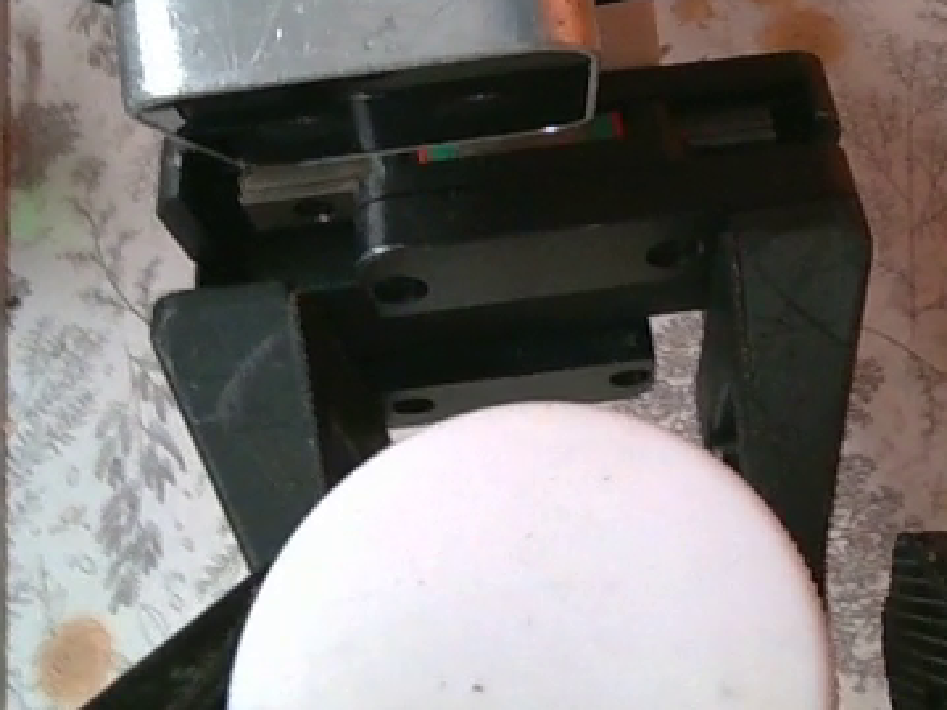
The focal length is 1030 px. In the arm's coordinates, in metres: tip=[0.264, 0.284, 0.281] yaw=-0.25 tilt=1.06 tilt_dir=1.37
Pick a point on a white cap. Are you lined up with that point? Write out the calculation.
White cap: pixel (534, 645)
Where the gripper would land if lowered straight down: (621, 588)
Gap right in the picture ≈ -0.003 m
Gap up in the picture ≈ -0.011 m
Picture right, in the arm's axes = (cos(yaw), sin(yaw)) = (cos(-0.25), sin(-0.25)) = (0.969, -0.247)
Picture up, in the arm's axes = (-sin(yaw), cos(yaw)) = (0.247, 0.969)
Move = gap right * picture right + gap up * picture up = -0.003 * (0.969, -0.247) + (-0.011) * (0.247, 0.969) = (-0.006, -0.010) m
New position = tip + move = (0.264, 0.284) + (-0.006, -0.010) = (0.258, 0.274) m
Length of the move = sqrt((-0.006)^2 + (-0.010)^2) = 0.012 m
Lined up (within 0.02 m)? 0.012 < 0.02, so yes
